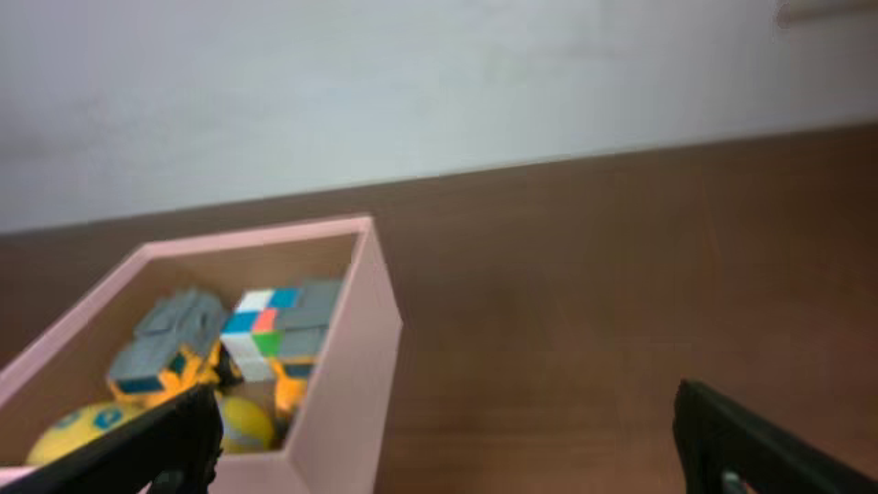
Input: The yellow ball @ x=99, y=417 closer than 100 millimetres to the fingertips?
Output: no
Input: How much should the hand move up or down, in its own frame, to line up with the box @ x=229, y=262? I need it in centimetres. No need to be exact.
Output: The gripper should go 9 centimetres down.
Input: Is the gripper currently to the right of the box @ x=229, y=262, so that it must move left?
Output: yes
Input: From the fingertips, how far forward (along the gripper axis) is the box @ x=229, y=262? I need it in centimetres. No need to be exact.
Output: 24 centimetres forward.
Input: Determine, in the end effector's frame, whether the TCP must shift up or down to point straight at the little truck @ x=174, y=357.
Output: Move the gripper down.
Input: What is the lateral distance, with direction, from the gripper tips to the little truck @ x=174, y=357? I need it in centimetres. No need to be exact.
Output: From here, 17 centimetres left.
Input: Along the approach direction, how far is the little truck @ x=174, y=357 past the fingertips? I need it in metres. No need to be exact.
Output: I'd say 0.16 metres.
